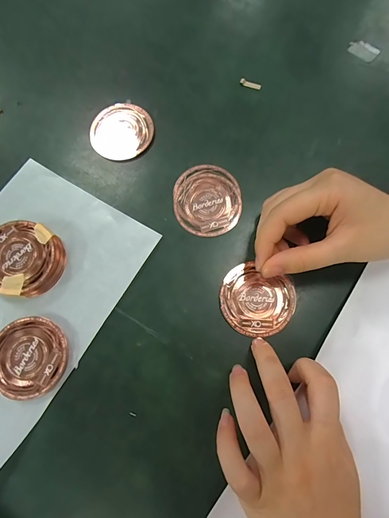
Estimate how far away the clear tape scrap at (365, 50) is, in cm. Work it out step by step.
Endpoints: (349, 42), (376, 58)
Real size ≈ 3.2 cm
Size in pixels = √((376 - 349)² + (58 - 42)²) = 31 px
Focal length ≈ 310 px
Depth = focal length × real size / size in pixels = 310 × 3.2 / 31 = 32.0 cm
